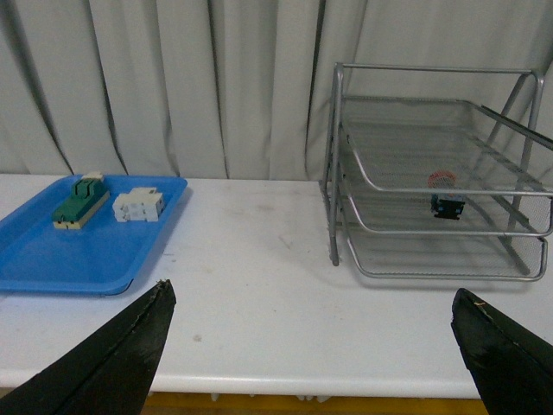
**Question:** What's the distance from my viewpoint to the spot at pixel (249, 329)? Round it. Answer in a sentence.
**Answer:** Looking through the camera, the spot at pixel (249, 329) is about 0.41 m away.

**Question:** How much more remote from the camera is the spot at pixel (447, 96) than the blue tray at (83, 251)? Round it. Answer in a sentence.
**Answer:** The spot at pixel (447, 96) sits deeper in the scene than the blue tray at (83, 251), by 0.10 m.

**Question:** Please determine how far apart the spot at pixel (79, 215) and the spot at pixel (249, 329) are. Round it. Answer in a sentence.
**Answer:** The real-world distance between the spot at pixel (79, 215) and the spot at pixel (249, 329) is approximately 0.37 m.

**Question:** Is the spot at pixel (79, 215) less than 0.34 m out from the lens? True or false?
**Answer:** false

